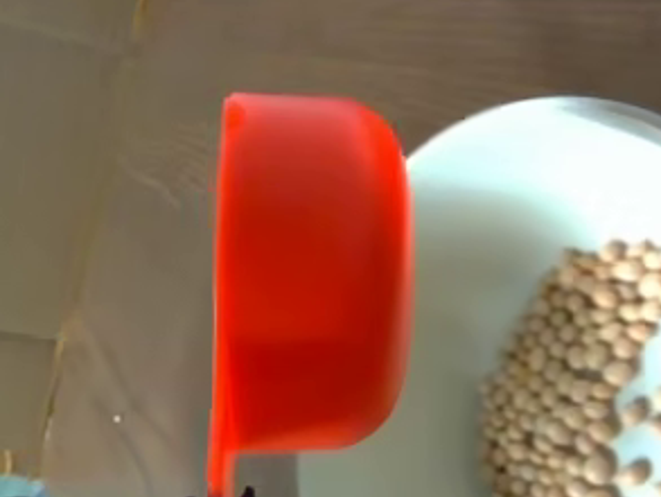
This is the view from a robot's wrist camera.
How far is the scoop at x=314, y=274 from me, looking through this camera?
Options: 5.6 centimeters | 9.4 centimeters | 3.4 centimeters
9.4 centimeters

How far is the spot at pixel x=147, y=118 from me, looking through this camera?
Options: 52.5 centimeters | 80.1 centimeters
80.1 centimeters

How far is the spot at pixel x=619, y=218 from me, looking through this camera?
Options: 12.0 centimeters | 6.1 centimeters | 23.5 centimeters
23.5 centimeters

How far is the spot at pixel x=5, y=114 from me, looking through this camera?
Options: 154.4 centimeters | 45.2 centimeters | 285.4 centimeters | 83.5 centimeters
83.5 centimeters

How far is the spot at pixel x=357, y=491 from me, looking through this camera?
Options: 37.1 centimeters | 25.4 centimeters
25.4 centimeters

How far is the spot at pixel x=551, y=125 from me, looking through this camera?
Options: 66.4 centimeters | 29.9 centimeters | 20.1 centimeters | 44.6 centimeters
20.1 centimeters

